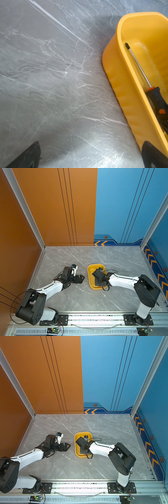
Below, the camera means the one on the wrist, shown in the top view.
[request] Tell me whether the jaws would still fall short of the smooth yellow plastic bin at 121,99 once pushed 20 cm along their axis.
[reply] no
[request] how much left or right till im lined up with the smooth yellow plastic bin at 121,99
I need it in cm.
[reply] right 4.8 cm
